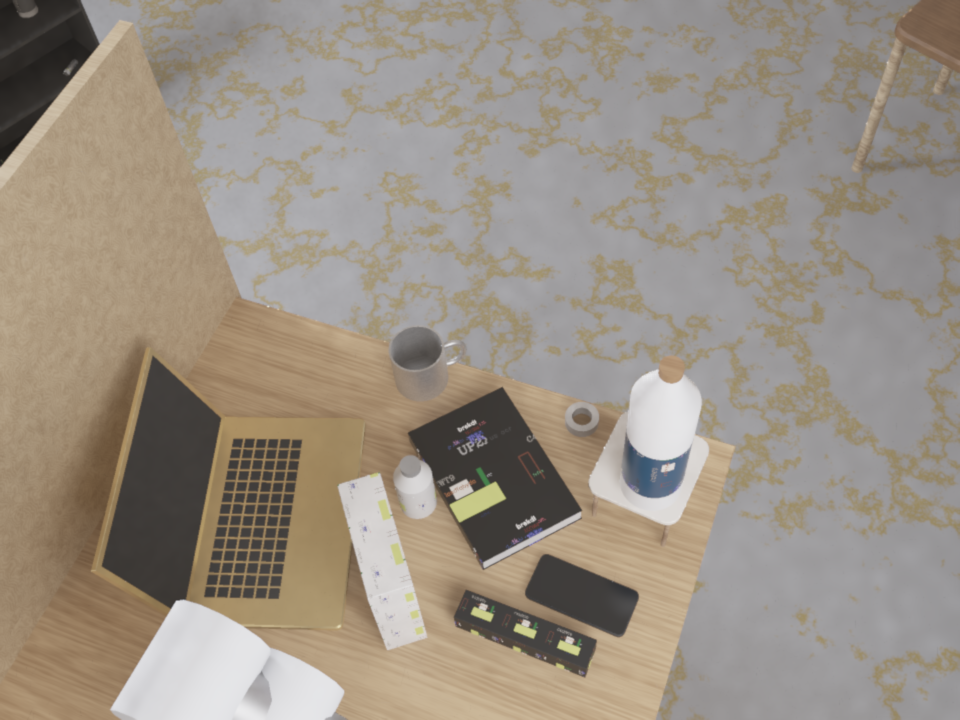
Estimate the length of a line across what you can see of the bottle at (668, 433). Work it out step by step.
Physical span ≈ 8.4 cm
Edges: (626, 428), (693, 437)
Span in pixels = √((693 − 626)² + (437 − 428)²) = 68 px
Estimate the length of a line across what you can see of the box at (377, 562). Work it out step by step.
Physical span ≈ 5.7 cm
Edges: (360, 567), (403, 555)
Span in pixels = √((403 − 360)² + (567 − 555)²) = 45 px
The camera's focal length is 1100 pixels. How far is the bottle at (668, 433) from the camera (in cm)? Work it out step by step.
Distance = focal length × physical span / span in pixels = 1100 × 8.4 / 68 = 135.9 cm
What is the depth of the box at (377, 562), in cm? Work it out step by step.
Distance = focal length × physical span / span in pixels = 1100 × 5.7 / 45 = 139.3 cm
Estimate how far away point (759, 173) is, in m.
2.85
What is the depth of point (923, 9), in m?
2.48
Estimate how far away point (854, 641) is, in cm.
217.7
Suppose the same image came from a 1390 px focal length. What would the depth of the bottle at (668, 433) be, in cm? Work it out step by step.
Distance = focal length × physical span / span in pixels = 1390 × 8.4 / 68 = 171.7 cm
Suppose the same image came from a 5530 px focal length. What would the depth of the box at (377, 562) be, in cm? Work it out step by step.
Distance = focal length × physical span / span in pixels = 5530 × 5.7 / 45 = 700.5 cm
